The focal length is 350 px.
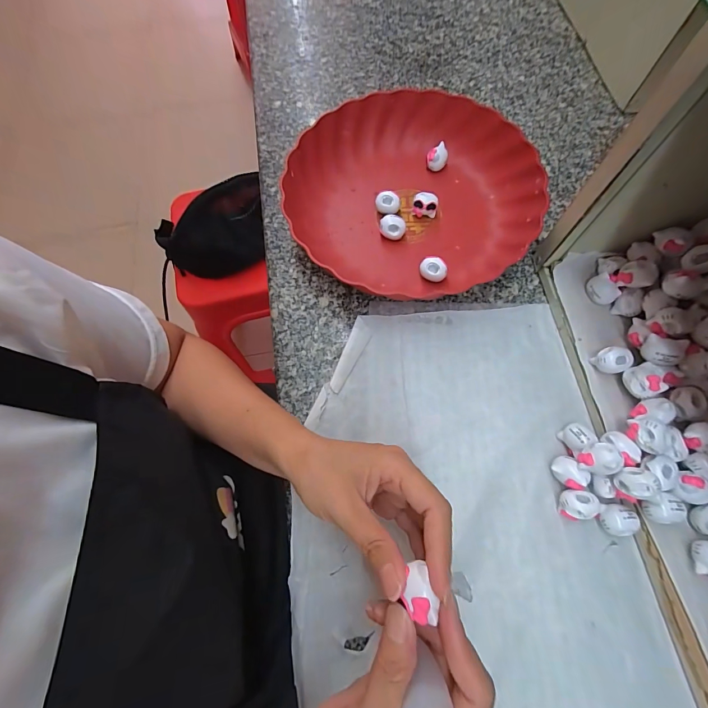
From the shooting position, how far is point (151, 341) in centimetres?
28.3

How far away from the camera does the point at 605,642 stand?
23.9 cm

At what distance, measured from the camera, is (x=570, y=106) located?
42.5cm

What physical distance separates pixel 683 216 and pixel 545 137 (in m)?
0.203

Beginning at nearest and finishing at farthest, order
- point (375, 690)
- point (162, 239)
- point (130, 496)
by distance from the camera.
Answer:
point (375, 690) → point (130, 496) → point (162, 239)

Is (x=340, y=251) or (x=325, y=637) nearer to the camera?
(x=325, y=637)

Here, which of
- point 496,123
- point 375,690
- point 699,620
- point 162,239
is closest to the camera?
point 375,690

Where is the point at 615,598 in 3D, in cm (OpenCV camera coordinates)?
(18.6, 17.4, 24.8)

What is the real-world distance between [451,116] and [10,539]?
19.11 inches

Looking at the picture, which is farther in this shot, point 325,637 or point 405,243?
point 405,243

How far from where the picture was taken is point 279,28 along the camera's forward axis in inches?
20.13

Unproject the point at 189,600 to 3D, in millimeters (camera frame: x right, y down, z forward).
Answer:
(-98, 148, 209)

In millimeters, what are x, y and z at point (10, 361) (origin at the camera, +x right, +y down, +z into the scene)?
(-162, 3, 164)

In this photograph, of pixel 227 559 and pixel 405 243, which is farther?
pixel 405 243

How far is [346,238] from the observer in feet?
1.196

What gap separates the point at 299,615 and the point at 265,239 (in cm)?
33.9

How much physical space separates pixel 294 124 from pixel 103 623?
49.8cm

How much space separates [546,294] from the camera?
0.333 m

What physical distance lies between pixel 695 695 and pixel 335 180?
0.506 metres

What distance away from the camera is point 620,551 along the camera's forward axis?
0.256 m

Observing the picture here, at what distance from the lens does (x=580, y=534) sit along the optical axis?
10.33 inches

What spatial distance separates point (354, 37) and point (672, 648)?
2.385 ft

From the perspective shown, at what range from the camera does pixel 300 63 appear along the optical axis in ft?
1.571
